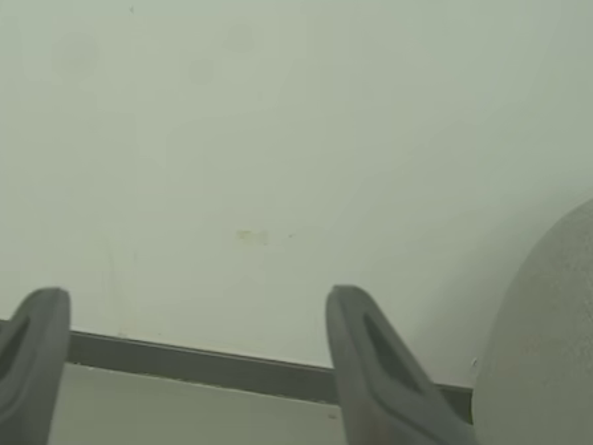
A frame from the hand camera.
The z-distance from the camera to the spot at pixel [419, 413] is 80 mm.
Checking the spot at pixel [150, 221] against the spot at pixel [364, 71], the one with less depth is the spot at pixel [364, 71].
The picture puts the spot at pixel [434, 145] at a depth of 561 mm.
A string stretched from the spot at pixel [150, 221] to the spot at pixel [364, 71] would measure 252 mm.
The spot at pixel [434, 145] lies at a distance from the spot at pixel [202, 433] of about 373 mm.
Relative to the camera, the spot at pixel [116, 106] sits at a depth of 585 mm.
The distance from the camera to the spot at pixel [202, 433] comes out to 658 mm.
